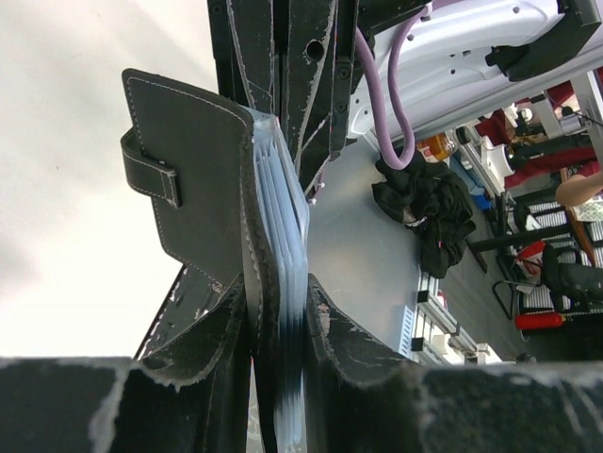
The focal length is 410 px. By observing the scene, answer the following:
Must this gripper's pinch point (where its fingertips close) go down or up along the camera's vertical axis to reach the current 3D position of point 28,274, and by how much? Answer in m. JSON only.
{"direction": "down", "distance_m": 0.025}

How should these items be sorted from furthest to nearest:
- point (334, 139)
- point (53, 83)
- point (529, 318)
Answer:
point (529, 318) > point (53, 83) > point (334, 139)

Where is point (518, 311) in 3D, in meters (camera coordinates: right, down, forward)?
(2.193, 0.866, 4.215)

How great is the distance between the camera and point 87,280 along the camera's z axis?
0.399m

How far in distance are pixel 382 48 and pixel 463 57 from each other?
0.496ft

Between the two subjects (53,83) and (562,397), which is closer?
(562,397)

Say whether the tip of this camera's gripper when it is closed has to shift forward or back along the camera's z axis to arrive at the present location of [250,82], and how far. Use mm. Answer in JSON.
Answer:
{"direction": "forward", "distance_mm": 30}

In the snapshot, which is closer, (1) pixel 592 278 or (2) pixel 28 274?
(2) pixel 28 274

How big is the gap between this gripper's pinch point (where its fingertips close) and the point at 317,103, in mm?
98

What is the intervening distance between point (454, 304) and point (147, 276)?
297.3 centimetres

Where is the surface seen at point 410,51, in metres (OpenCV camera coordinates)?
(0.091, -0.146, 0.345)

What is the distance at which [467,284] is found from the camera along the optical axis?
3373 millimetres

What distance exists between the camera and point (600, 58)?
70.0 centimetres

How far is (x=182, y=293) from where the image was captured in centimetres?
47.6

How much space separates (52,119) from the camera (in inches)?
16.23

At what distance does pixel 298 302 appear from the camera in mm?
107

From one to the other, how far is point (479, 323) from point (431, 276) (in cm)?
273.5

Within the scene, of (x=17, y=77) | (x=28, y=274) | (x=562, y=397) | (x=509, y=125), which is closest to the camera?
(x=562, y=397)

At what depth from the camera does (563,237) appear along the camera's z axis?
374.3 cm

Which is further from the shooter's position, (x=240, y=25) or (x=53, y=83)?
(x=53, y=83)

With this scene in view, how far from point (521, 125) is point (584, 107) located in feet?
1.470

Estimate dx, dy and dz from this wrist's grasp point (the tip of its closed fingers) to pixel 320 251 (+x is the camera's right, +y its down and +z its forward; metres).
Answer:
(0.041, 0.023, 0.537)

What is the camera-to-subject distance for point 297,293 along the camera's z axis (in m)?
0.107

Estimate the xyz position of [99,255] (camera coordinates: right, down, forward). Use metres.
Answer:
(-0.212, 0.030, 0.415)

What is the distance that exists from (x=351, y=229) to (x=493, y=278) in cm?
358.1

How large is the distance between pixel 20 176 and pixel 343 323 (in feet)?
1.321

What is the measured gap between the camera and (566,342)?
3.995 metres
